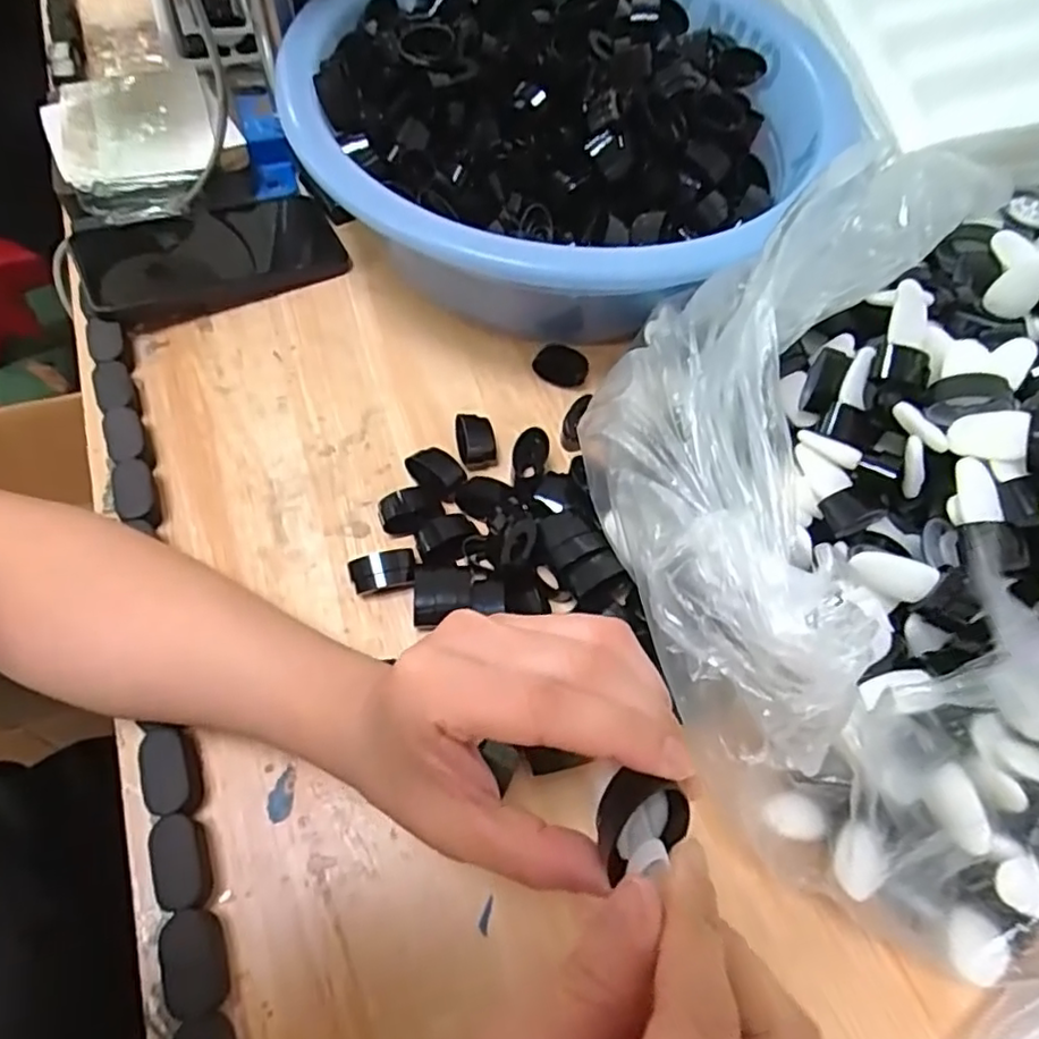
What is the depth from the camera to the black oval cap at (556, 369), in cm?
43.7
